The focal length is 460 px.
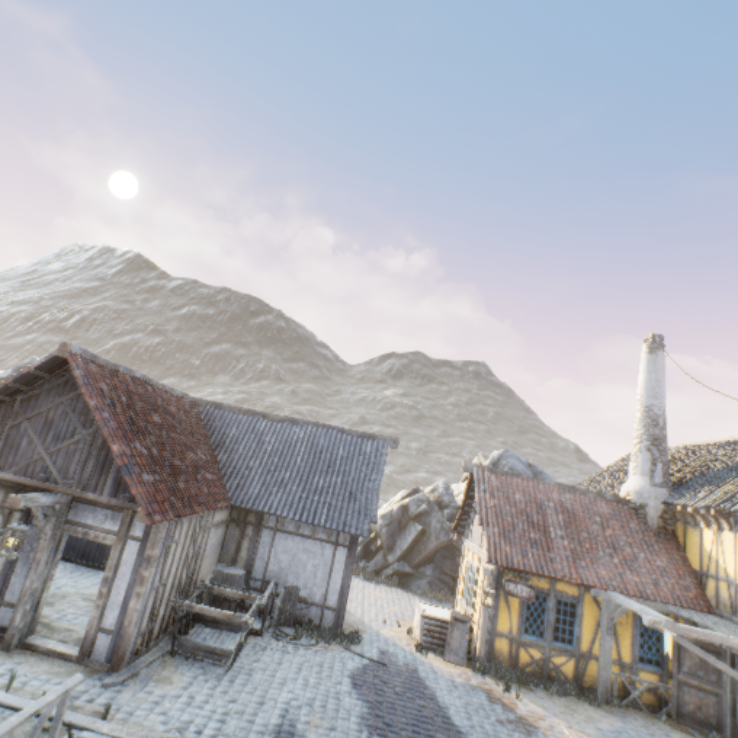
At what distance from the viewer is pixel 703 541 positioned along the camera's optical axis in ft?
50.7

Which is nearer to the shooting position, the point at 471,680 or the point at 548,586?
the point at 471,680

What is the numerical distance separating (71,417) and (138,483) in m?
2.39

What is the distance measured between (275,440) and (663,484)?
1369 cm

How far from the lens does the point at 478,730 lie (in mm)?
10757

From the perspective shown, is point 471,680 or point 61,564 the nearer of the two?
point 471,680

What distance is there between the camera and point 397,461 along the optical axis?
2905 inches

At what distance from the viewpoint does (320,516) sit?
47.1ft

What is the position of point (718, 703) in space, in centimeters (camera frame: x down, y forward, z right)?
(903, 1375, 937)

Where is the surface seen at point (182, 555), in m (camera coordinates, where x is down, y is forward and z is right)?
(4.51, 11.32, -4.55)

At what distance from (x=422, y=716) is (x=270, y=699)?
336 centimetres

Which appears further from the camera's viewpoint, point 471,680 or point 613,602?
point 613,602

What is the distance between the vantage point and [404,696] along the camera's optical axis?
1146 centimetres

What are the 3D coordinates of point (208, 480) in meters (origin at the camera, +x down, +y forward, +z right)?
(3.21, 13.42, -4.68)

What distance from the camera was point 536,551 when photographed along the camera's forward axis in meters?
15.4

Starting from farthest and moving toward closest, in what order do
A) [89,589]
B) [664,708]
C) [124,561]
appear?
[664,708] → [89,589] → [124,561]

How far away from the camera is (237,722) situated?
875 centimetres

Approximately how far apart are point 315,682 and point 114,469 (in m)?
6.64

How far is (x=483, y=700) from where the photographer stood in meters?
12.3

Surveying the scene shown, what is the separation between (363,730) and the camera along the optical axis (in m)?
9.58

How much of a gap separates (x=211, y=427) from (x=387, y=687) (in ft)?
31.2

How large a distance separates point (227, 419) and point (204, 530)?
16.6ft

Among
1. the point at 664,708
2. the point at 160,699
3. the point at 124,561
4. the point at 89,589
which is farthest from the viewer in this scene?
the point at 664,708
